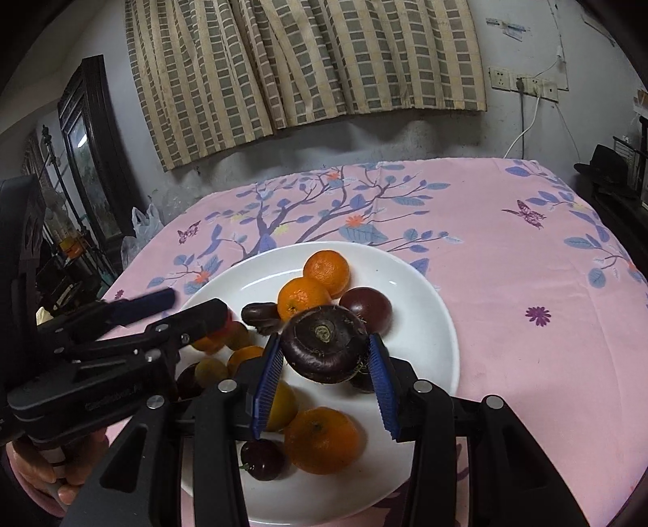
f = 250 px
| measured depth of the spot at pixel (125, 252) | 0.916 m |
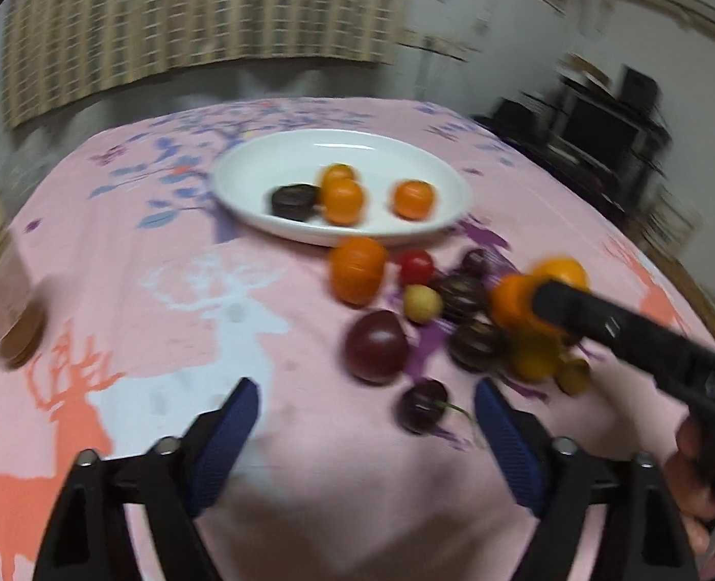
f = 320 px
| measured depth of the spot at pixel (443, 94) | 1.145 m |
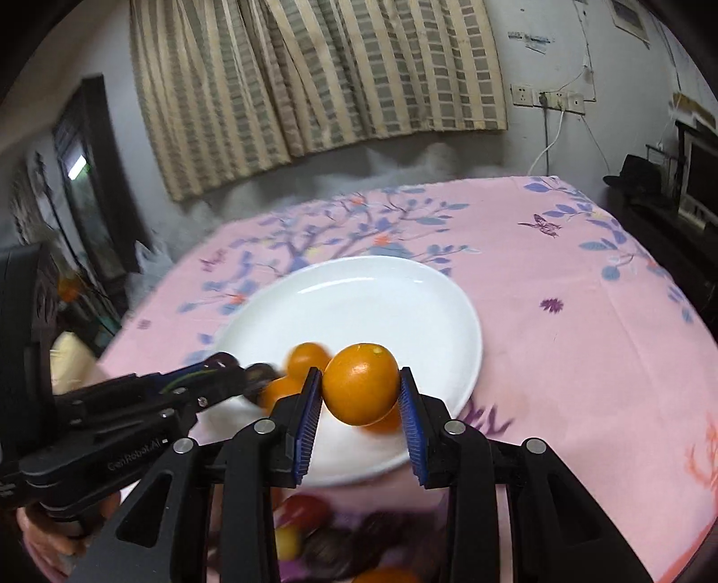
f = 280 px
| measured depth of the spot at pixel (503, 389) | 0.191 m |
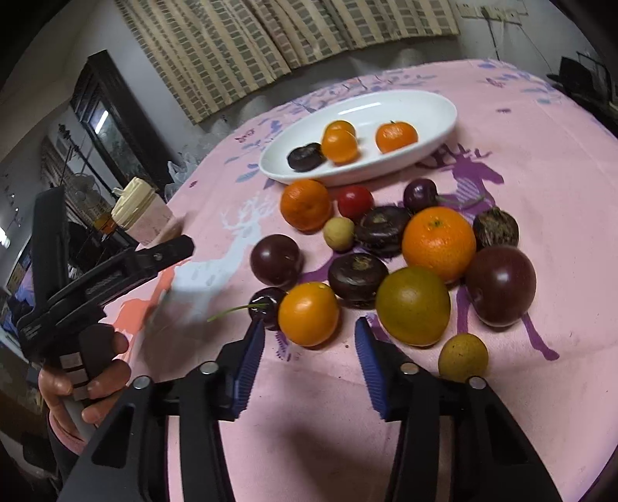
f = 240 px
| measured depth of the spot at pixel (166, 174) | 1.339 m |
